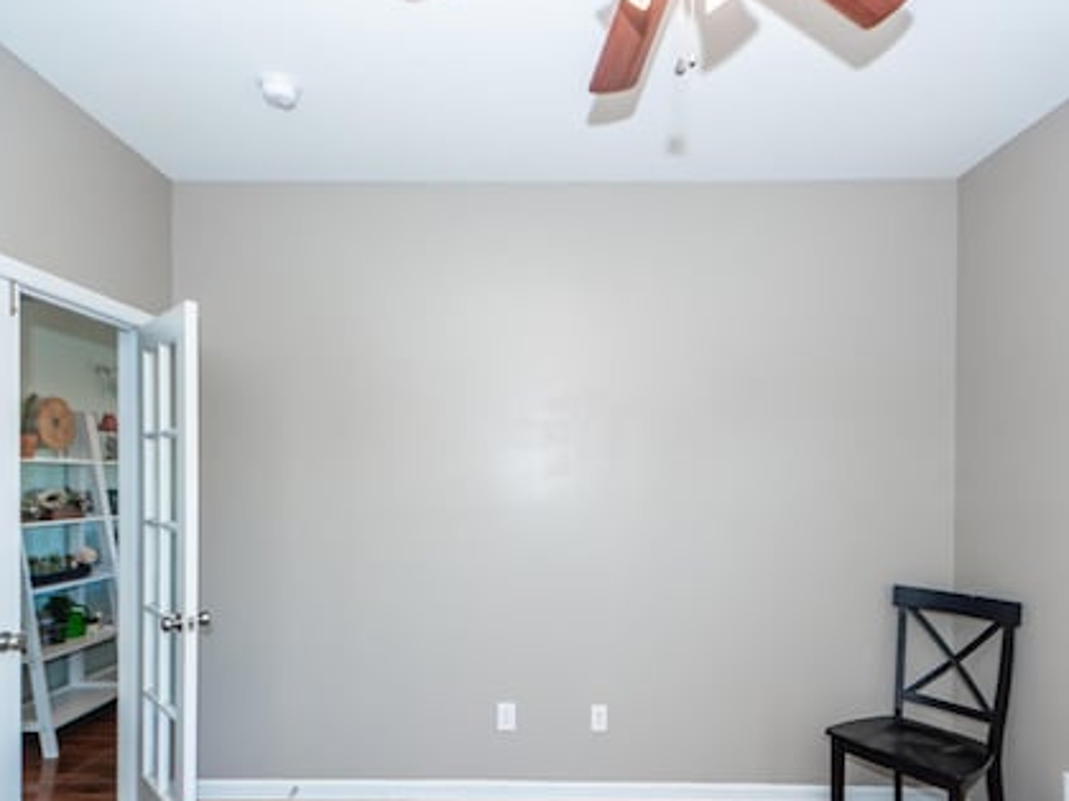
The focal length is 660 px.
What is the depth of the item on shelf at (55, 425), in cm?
378.1
